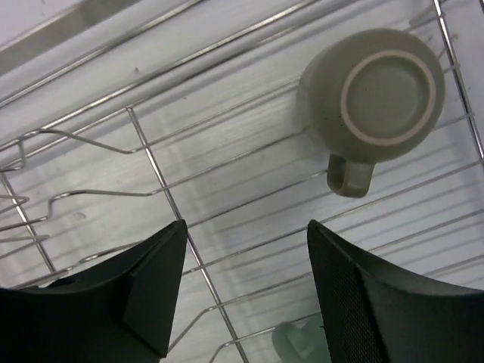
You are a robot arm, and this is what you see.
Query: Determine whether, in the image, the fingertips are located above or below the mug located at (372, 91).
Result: below
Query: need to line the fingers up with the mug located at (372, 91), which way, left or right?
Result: right
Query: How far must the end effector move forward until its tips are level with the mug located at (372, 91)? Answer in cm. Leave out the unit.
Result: 3.2
